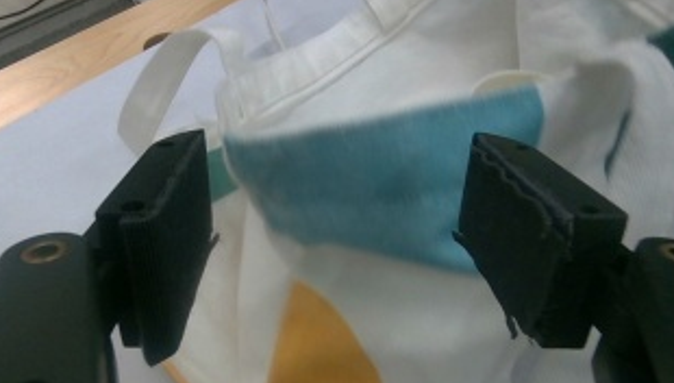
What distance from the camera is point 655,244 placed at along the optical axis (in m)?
0.079

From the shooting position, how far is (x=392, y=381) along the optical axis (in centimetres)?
17.1

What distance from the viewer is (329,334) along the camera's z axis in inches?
6.77

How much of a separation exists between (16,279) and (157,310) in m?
0.023

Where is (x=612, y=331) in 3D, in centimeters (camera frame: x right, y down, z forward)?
(4.5, 2.3, 7.9)

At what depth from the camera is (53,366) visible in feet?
0.170

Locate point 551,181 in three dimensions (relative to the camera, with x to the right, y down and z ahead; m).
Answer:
(0.040, -0.002, 0.092)

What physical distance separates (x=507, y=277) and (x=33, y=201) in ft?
1.036

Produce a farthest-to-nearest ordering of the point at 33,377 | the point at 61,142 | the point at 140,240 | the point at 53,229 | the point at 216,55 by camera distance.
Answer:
1. the point at 216,55
2. the point at 61,142
3. the point at 53,229
4. the point at 140,240
5. the point at 33,377

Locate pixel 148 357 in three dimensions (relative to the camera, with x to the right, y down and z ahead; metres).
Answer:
(-0.035, 0.031, 0.085)

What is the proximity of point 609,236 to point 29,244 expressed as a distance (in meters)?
0.096

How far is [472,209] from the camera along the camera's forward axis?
112 mm

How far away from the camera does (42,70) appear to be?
0.423 meters

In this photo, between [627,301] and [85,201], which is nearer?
[627,301]

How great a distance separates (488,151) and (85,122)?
1.119 feet

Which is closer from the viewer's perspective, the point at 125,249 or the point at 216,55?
the point at 125,249

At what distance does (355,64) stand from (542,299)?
0.274 meters

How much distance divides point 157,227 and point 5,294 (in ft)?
0.077

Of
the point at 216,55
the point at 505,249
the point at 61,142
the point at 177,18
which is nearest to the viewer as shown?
the point at 505,249

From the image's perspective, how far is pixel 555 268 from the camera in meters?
0.083

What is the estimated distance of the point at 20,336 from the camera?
0.056 metres

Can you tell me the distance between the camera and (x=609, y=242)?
0.081m

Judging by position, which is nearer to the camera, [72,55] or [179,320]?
[179,320]
